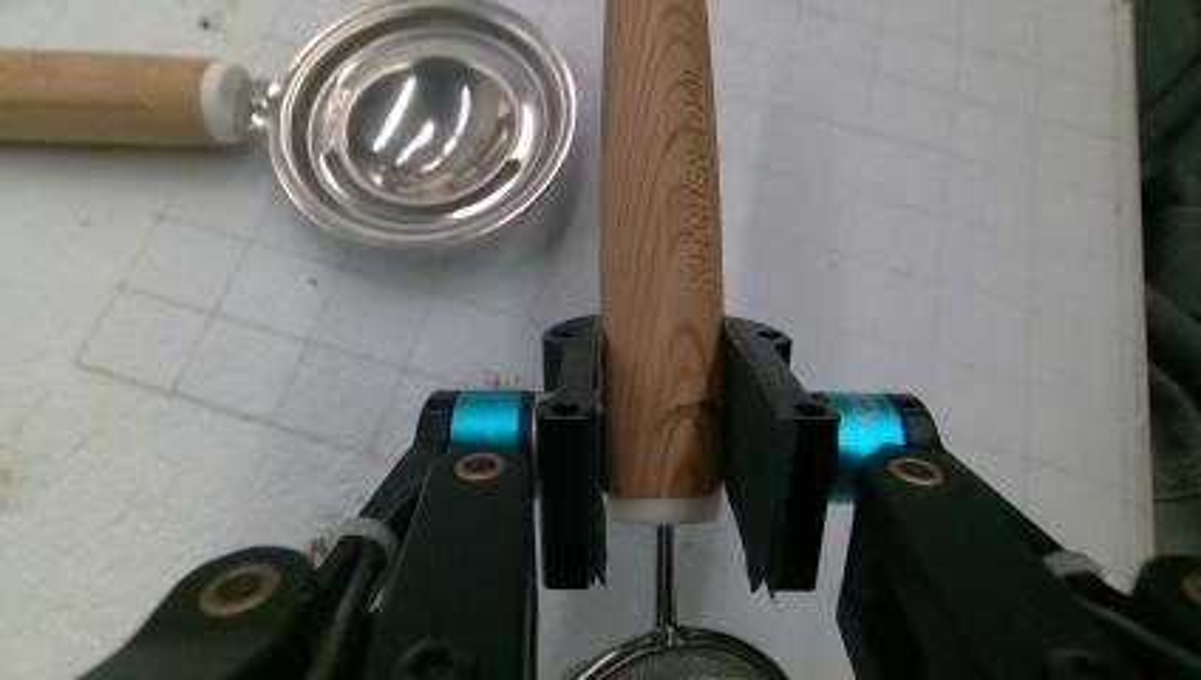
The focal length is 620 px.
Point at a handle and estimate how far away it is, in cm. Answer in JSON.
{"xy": [80, 97], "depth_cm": 14.0}
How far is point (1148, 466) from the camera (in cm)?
14.3
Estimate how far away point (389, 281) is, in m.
0.148
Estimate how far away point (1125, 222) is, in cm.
16.4
